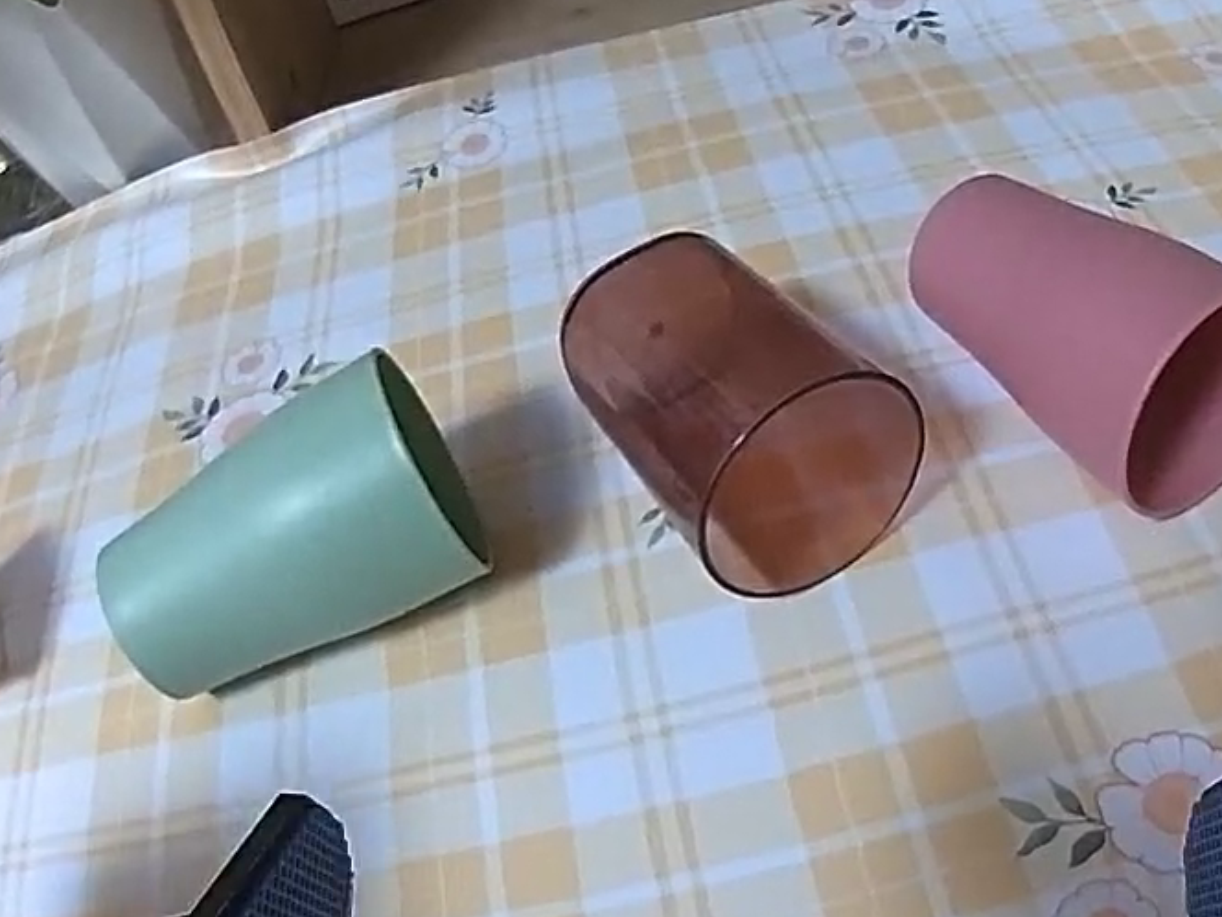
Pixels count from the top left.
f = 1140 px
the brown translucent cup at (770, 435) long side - 0.110 meters
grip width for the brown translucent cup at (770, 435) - 0.062 meters
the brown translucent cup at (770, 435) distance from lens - 0.295 meters
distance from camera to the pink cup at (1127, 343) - 0.279 meters
